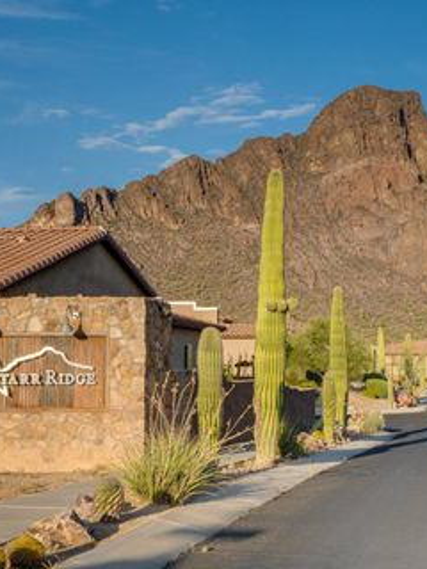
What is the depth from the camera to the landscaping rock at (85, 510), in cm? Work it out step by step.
Opposite edges: (85, 493), (85, 523)
Actual size across the view ≈ 36.5 cm
Size in the image = 523 − 493 = 30 px
Focal length ≈ 1080 px
Distance from the camera = focal length × actual size / size in the image = 1080 × 36.5 / 30 = 1314.0 cm
